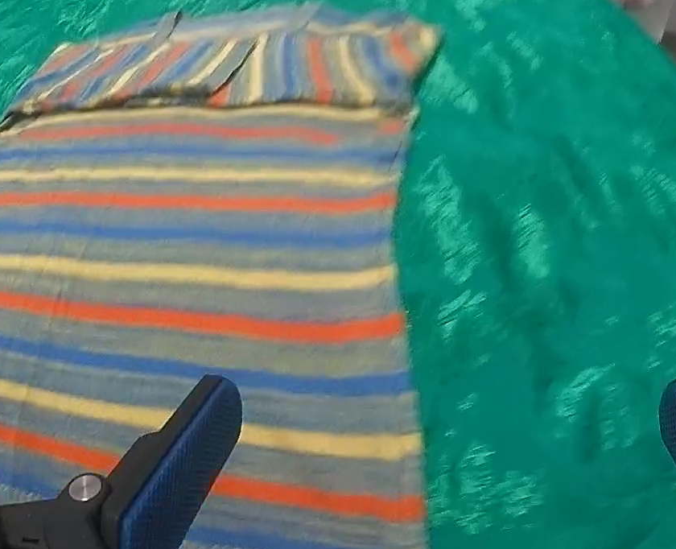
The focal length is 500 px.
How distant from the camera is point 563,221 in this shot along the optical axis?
0.27 meters

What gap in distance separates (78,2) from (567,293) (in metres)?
0.73

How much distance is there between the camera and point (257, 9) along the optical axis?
502 mm

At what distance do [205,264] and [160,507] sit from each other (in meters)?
0.20

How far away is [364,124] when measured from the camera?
0.34m

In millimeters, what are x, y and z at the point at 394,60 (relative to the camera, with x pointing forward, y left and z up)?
(399, -44, 185)

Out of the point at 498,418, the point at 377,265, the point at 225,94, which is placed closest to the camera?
the point at 498,418

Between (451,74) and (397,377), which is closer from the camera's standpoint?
(397,377)

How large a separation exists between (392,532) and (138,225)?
21.4cm

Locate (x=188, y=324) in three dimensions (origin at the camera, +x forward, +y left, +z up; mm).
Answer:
(241, 76, -26)

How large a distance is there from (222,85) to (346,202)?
0.580 ft

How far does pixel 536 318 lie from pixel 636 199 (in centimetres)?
13.4

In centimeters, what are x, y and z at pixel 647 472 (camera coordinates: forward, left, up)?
(18.1, -13.5, -9.6)

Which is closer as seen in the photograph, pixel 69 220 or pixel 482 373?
pixel 482 373

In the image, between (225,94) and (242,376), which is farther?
(225,94)

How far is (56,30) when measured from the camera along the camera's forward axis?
1.664 ft

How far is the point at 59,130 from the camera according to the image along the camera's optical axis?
35.2 centimetres

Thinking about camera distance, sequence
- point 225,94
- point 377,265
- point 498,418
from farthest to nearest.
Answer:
point 225,94
point 377,265
point 498,418

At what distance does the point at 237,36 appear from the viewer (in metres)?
0.43

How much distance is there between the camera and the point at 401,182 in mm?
300

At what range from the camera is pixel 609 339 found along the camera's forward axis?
0.22m

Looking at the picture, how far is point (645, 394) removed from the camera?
0.659ft

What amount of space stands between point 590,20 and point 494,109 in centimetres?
27.2
